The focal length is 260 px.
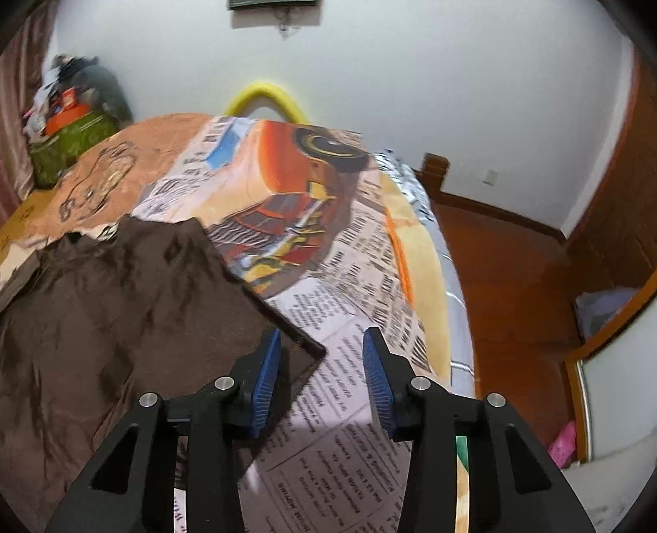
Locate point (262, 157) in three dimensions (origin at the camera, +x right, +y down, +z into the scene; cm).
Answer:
(-10.9, -18.3, 39.6)

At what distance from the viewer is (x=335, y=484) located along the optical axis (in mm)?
86

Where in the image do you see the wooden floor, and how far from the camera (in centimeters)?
(516, 288), 103.5 centimeters

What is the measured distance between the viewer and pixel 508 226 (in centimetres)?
136.4

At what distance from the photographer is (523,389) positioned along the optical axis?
27.55 inches

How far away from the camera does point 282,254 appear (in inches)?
8.56

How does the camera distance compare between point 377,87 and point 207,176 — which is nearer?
point 207,176

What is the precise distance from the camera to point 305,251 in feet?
0.842

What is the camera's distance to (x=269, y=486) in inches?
3.42

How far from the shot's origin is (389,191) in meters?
0.386

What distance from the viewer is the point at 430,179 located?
633 mm

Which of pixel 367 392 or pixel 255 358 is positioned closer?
pixel 255 358

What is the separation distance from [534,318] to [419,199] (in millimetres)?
1015

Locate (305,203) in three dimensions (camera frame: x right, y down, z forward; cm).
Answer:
(-3.0, -8.3, 33.2)

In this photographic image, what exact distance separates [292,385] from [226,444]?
7.5 centimetres

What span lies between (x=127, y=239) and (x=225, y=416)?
0.202 metres

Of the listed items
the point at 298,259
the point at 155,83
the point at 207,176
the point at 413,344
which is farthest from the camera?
the point at 155,83

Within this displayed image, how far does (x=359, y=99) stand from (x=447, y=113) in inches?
17.11
